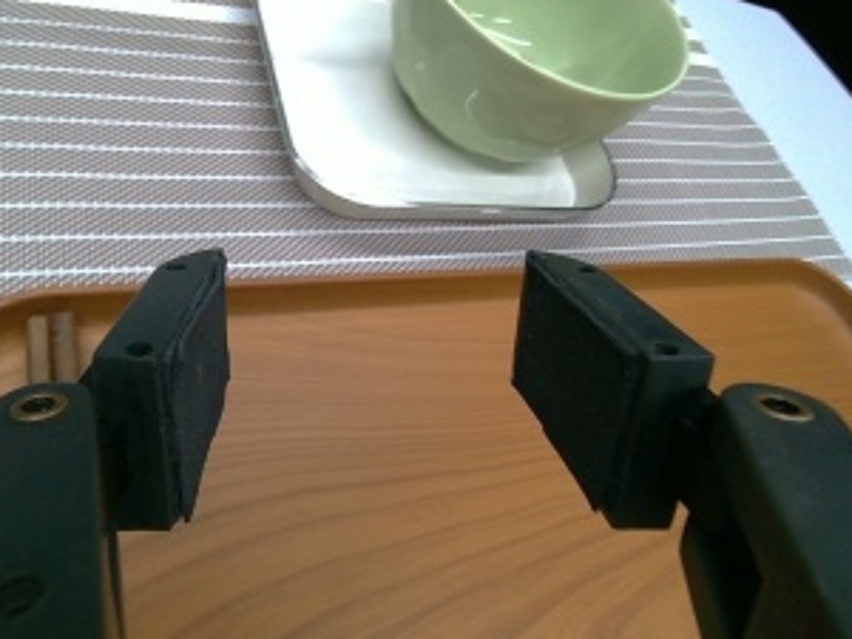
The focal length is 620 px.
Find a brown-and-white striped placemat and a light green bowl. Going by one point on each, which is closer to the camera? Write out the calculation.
Brown-and-white striped placemat: pixel (49, 149), depth ≈ 20.9 cm
Light green bowl: pixel (541, 38), depth ≈ 29.1 cm
Depths: 20.9 < 29.1
Answer: brown-and-white striped placemat
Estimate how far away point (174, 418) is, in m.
0.078
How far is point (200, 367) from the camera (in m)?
0.087
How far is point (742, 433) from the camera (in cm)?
6.6
